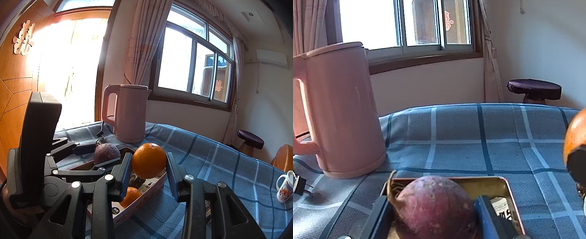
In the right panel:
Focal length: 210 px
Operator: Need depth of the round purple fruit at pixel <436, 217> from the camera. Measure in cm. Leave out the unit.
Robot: 9.2
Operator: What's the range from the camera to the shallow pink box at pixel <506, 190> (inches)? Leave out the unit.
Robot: 8.9
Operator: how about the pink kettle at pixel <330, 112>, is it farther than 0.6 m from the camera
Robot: no
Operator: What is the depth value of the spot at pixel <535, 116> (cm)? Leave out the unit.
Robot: 44.2
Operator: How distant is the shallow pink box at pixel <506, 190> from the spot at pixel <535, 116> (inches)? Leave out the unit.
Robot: 10.7
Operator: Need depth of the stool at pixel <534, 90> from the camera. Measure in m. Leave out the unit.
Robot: 1.917
